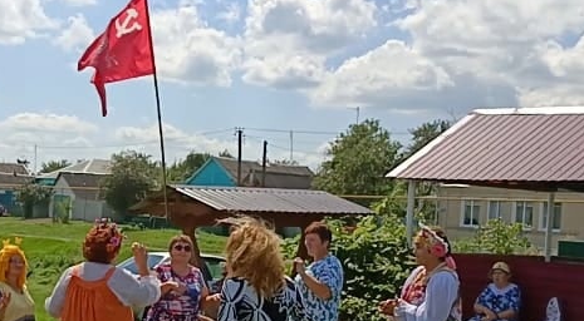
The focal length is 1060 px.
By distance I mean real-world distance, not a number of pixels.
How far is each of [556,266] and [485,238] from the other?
5.13 m

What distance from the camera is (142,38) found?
9873 millimetres

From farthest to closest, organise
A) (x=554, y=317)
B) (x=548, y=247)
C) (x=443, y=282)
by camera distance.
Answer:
1. (x=548, y=247)
2. (x=554, y=317)
3. (x=443, y=282)

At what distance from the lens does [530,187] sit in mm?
14223

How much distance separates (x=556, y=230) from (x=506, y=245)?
16829 millimetres

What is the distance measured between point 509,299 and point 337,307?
4318 millimetres

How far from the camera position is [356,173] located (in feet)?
165

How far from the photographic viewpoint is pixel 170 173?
67.5 meters

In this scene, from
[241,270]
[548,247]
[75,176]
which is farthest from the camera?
[75,176]

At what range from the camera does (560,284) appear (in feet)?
40.4

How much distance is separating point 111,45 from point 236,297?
482 cm

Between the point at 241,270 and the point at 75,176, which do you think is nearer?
the point at 241,270

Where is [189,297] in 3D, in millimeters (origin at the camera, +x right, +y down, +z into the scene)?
(-828, 1111, 8481)

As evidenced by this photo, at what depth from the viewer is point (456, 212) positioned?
39873 mm

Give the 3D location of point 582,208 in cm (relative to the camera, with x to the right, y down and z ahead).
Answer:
(883, 151, 3411)

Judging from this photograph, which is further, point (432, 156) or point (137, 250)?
point (432, 156)

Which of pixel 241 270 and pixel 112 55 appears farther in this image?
pixel 112 55

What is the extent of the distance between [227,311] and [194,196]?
686 cm

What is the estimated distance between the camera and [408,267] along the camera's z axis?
12.8 m

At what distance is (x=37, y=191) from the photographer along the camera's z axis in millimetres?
61266

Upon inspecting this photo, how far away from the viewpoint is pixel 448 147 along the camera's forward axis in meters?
13.8

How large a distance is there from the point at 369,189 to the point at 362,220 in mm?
34559

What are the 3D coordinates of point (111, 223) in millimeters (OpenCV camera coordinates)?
(-1157, 407, 6696)
